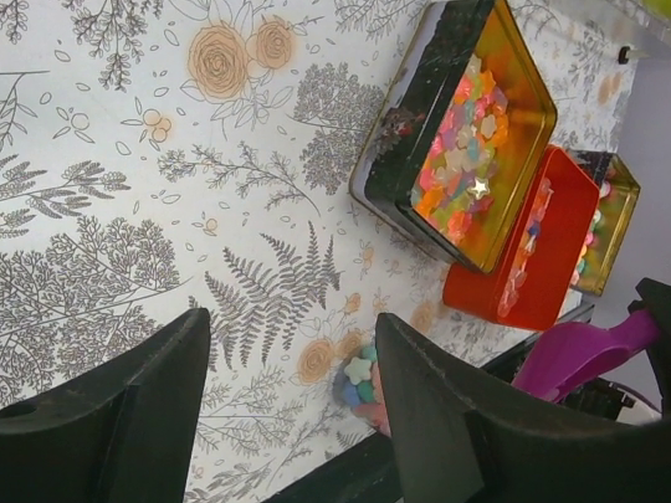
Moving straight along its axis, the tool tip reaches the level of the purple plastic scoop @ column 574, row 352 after 0.090 meters.
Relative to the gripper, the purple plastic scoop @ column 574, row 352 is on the right.
